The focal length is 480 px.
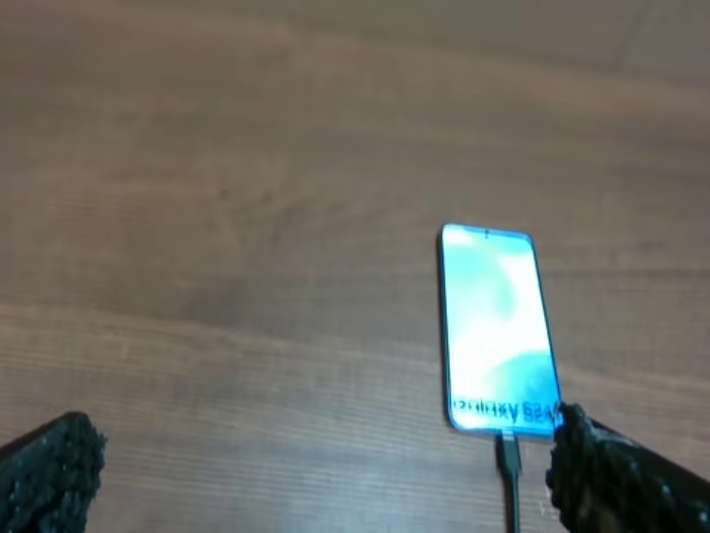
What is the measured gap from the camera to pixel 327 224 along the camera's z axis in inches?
14.95

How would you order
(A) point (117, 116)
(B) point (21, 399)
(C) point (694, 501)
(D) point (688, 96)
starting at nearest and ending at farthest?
(C) point (694, 501) → (B) point (21, 399) → (A) point (117, 116) → (D) point (688, 96)

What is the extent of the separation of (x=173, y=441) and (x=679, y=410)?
33.2cm

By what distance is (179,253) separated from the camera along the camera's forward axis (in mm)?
345

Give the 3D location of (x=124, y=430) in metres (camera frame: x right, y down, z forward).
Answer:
(-0.135, 0.096, 0.273)

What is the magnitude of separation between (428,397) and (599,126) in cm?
36.1

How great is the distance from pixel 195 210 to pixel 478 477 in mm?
271

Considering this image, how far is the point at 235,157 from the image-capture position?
0.406 metres

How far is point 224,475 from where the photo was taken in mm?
268

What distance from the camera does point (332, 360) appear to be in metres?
0.317

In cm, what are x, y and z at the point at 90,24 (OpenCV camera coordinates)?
(-27.4, -25.1, 48.2)

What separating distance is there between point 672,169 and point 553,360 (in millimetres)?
278

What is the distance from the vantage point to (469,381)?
316mm

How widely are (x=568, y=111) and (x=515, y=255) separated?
22.6 centimetres

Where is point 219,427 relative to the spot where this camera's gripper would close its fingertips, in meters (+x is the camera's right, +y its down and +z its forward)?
(-0.075, 0.062, 0.188)

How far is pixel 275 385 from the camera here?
11.90 inches

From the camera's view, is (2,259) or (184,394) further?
(2,259)

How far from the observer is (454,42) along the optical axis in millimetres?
547

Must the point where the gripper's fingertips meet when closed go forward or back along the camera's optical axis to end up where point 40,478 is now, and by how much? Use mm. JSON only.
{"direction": "back", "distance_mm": 19}

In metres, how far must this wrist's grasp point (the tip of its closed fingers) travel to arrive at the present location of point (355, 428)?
0.210

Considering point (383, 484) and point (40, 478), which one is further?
point (383, 484)

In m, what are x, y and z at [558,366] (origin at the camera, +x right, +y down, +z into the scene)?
(0.141, 0.069, 0.340)

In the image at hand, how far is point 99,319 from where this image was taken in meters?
0.308

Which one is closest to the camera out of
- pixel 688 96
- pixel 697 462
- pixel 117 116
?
pixel 697 462

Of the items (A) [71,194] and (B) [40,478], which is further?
(A) [71,194]

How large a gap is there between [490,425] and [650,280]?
202 mm

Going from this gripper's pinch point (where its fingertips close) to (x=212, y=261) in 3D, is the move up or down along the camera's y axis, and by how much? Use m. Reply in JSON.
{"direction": "up", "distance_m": 0.038}
